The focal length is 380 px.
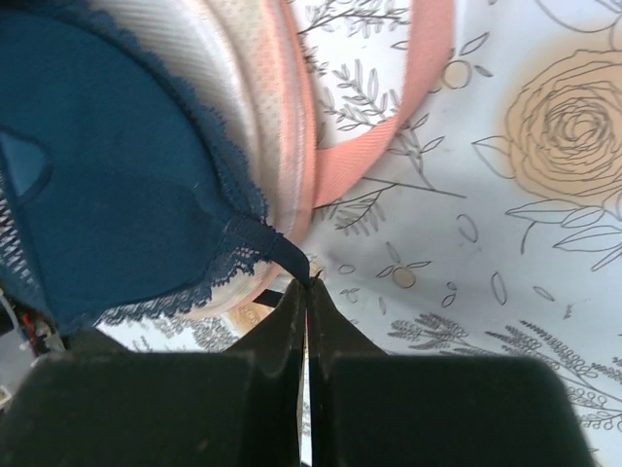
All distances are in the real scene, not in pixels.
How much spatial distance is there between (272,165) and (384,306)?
77 millimetres

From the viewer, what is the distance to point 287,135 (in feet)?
0.413

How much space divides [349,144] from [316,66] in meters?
0.030

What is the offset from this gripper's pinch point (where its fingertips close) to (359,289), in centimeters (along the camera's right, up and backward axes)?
(2.2, -0.3, -1.7)

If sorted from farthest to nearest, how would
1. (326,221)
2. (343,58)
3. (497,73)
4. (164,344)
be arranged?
(164,344)
(326,221)
(343,58)
(497,73)

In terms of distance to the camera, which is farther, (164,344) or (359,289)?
(164,344)

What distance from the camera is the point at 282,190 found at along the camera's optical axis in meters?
0.132

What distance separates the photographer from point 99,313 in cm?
18.5

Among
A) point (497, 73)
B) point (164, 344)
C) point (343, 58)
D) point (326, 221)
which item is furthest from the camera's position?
point (164, 344)

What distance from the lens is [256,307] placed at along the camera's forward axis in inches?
8.29

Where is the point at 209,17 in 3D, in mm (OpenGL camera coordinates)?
(-33, 70, -121)

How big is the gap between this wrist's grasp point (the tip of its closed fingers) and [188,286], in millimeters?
49

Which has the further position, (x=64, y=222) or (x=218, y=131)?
(x=64, y=222)

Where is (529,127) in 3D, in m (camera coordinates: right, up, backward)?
(0.063, 0.032, -0.109)

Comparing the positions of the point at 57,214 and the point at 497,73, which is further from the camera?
the point at 57,214

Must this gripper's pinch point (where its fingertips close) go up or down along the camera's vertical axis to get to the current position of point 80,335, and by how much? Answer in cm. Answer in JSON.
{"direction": "down", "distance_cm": 7.8}

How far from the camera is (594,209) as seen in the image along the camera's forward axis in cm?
10.9

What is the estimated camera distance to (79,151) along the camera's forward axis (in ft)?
0.513

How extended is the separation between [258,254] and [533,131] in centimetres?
9.2

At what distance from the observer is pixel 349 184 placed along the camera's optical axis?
5.25 inches

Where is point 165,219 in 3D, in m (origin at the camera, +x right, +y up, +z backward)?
(-0.056, 0.007, -0.148)

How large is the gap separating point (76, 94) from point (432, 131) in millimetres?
133

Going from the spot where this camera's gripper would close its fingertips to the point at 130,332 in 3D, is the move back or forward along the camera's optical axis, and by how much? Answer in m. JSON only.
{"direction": "forward", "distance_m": 0.161}

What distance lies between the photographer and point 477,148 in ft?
0.389

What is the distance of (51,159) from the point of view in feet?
0.540

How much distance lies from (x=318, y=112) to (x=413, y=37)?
46mm

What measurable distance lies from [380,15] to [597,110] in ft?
0.219
